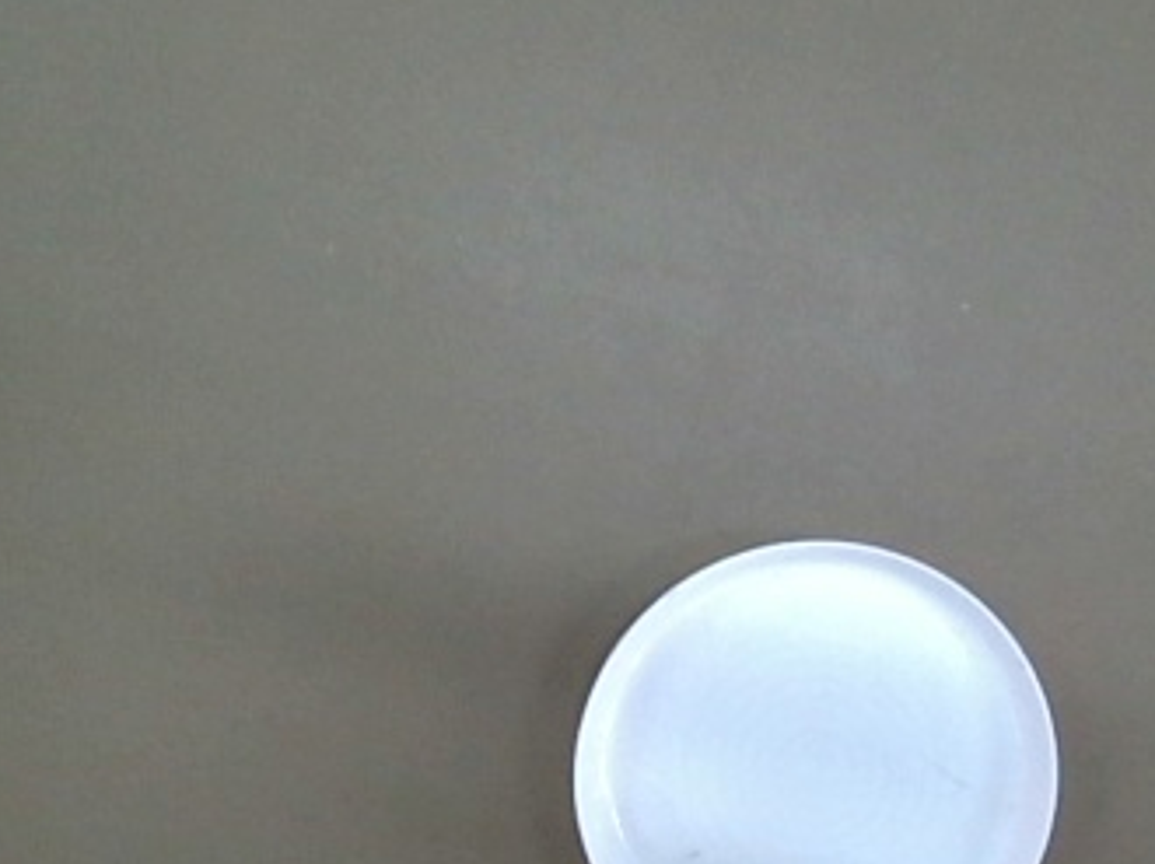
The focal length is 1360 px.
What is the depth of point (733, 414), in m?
0.520
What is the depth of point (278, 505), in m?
0.522
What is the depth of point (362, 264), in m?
0.512
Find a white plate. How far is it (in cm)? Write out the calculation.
Position in the image: (817, 736)
Opposite edges: (575, 776), (1055, 776)
Size in pixels = 1055 - 575 = 480 px
Physical size ≈ 18.6 cm
Distance = focal length · physical size / size in pixels = 1360 · 18.6 / 480 = 52.7 cm
